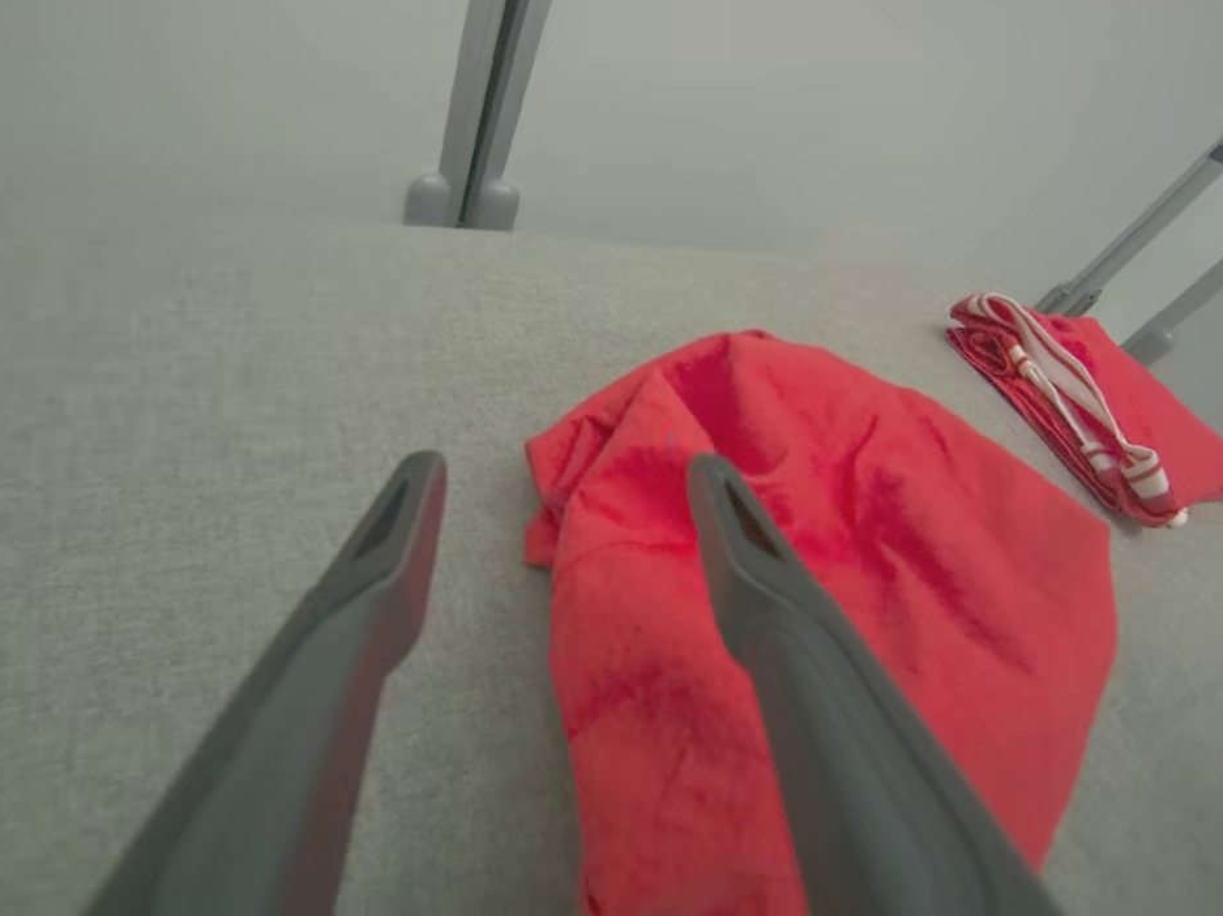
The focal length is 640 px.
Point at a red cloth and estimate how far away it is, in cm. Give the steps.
Pixel: (1125, 435)
Edges: (971, 295), (1198, 501)
Span in pixels = √((1198 − 971)² + (501 − 295)²) = 307 px
Real span ≈ 17.5 cm
Distance = focal length × real span / span in pixels = 640 × 17.5 / 307 = 36.5 cm
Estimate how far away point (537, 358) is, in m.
0.28
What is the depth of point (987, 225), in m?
0.93
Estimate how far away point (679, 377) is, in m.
0.20
